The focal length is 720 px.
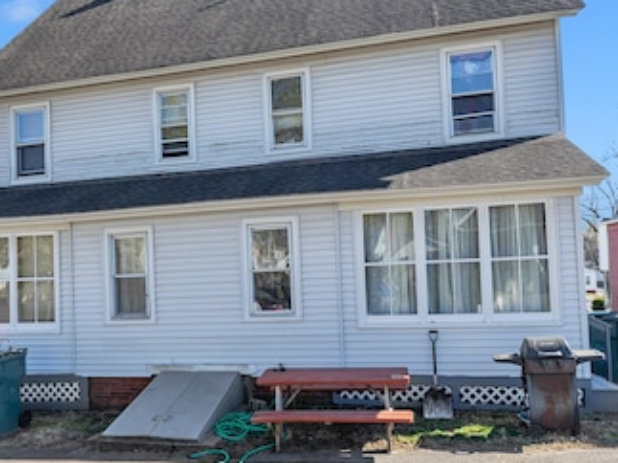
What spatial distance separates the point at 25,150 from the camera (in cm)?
1399

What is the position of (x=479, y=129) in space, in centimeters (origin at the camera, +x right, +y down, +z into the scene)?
(272, -165, 1156)

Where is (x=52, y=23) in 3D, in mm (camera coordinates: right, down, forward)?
(-5764, -4669, 15722)

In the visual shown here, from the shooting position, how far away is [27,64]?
14182 millimetres

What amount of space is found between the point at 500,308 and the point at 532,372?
1.49 meters

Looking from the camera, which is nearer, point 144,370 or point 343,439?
point 343,439

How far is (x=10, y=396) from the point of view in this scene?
10.9 metres

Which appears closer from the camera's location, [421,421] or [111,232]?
[421,421]

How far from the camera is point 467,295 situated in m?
10.7

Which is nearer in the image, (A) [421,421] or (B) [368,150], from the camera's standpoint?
(A) [421,421]

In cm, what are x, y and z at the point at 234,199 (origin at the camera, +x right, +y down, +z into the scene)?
(-115, -49, 1096)

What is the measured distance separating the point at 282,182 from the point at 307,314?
2.10 metres

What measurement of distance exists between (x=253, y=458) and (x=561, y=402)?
12.8 ft

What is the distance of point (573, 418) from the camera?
921 centimetres

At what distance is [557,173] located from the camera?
31.9ft

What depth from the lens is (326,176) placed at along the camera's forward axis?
1128cm

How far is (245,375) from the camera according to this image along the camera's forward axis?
1132 cm

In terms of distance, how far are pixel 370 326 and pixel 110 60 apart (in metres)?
7.11

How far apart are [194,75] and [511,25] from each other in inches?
217

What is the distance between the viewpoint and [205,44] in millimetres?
12972

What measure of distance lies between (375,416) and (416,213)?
10.8ft
